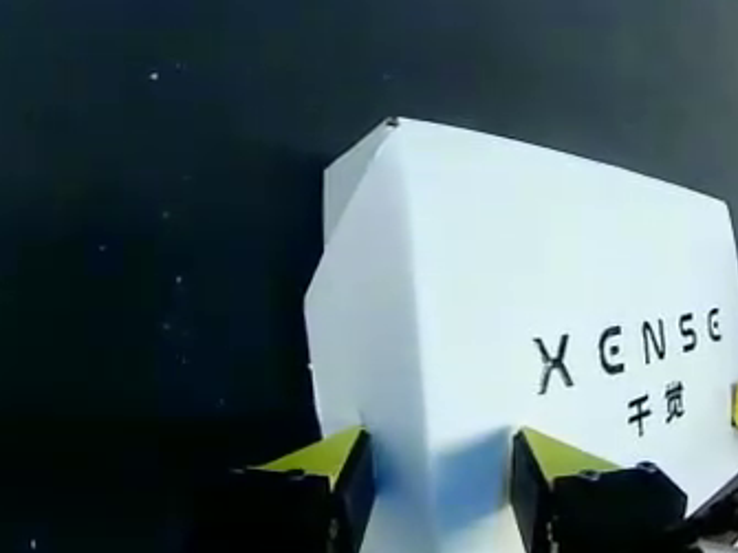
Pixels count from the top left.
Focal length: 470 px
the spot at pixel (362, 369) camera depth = 10.6 centimetres
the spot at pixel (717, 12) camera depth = 34.0 centimetres
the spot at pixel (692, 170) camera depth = 24.1 centimetres
